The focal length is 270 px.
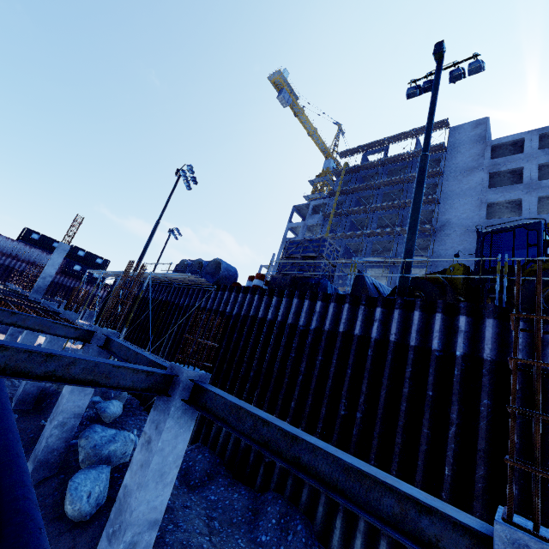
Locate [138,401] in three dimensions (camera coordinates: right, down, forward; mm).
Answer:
(-6679, 6215, 13484)

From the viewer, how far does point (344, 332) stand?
8250 millimetres

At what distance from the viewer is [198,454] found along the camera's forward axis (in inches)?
359

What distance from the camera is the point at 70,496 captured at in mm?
6137

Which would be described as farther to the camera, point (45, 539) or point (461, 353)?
point (461, 353)

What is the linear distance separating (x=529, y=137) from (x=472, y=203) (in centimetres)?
900

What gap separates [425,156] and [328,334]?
285 inches

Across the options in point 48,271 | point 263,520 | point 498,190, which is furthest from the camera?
point 498,190

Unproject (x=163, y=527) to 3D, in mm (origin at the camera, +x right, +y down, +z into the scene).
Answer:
(-2513, 5716, 6211)

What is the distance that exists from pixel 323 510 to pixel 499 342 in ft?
18.7

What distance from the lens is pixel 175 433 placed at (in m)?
4.88

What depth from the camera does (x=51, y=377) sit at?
380 centimetres

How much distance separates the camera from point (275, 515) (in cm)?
681

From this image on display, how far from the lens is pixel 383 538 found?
5766 millimetres

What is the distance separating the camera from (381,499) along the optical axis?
8.92 feet

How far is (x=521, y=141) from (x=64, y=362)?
44.6m

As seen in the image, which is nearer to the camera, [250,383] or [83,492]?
[83,492]

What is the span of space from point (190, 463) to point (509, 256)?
32.1 m

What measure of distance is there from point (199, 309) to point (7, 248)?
40313mm

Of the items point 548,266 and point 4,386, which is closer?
point 548,266

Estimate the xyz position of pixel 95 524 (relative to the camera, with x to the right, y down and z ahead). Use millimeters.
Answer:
(-3955, 5530, 6070)

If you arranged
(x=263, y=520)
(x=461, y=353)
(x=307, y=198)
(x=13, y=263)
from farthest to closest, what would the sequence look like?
(x=307, y=198) > (x=13, y=263) > (x=263, y=520) > (x=461, y=353)

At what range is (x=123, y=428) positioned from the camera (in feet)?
35.3
